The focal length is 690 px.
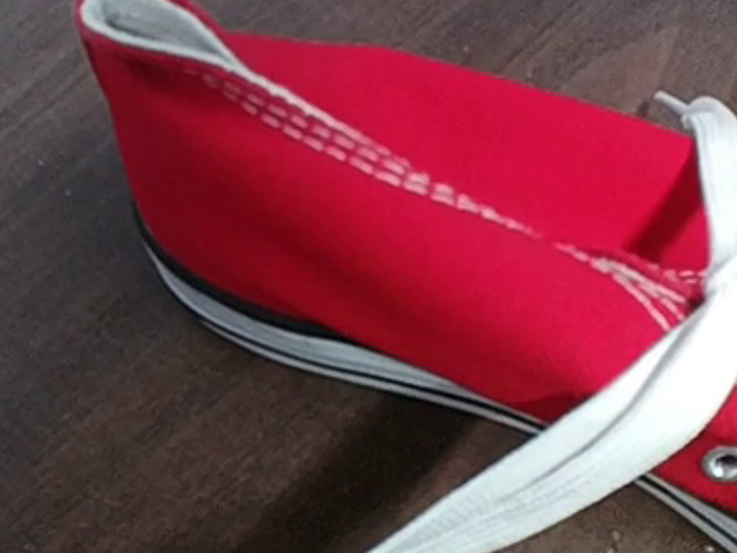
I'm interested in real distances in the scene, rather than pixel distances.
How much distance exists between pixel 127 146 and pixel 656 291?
0.299 feet

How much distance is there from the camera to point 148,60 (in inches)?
3.93

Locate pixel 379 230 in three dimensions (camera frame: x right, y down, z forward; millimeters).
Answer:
(2, -6, 95)

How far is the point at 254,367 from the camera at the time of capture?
14.4 centimetres

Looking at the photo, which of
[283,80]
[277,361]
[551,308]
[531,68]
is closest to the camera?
[551,308]

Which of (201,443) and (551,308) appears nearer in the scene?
(551,308)

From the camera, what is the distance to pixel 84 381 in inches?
5.60

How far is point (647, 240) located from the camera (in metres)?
0.119

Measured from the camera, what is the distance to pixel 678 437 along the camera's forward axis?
0.084 meters

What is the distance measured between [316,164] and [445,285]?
25 mm

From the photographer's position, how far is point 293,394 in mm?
141

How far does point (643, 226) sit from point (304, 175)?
0.064 metres

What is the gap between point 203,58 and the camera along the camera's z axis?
98 mm

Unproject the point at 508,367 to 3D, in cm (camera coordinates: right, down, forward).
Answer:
(2.0, 1.3, 9.6)

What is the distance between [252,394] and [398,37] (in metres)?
0.111

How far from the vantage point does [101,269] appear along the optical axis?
0.156 metres

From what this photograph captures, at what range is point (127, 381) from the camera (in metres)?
0.142

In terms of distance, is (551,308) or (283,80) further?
(283,80)

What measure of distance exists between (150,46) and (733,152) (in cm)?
10.7

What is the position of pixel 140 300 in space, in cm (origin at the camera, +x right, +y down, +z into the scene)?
(-5.2, 0.6, 15.2)

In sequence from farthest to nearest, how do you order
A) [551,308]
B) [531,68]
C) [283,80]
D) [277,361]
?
[531,68] > [277,361] > [283,80] > [551,308]

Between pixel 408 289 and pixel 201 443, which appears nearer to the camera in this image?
pixel 408 289

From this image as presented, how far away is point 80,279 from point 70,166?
0.036m
